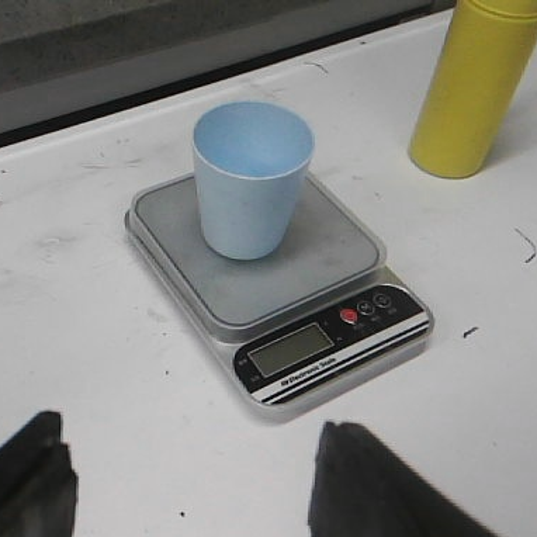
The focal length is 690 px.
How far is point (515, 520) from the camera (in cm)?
39.6
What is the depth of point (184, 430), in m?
0.42
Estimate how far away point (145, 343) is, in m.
0.47
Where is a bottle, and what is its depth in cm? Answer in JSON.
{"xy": [491, 38], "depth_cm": 49.0}
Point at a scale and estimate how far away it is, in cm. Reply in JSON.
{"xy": [304, 322], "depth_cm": 45.5}
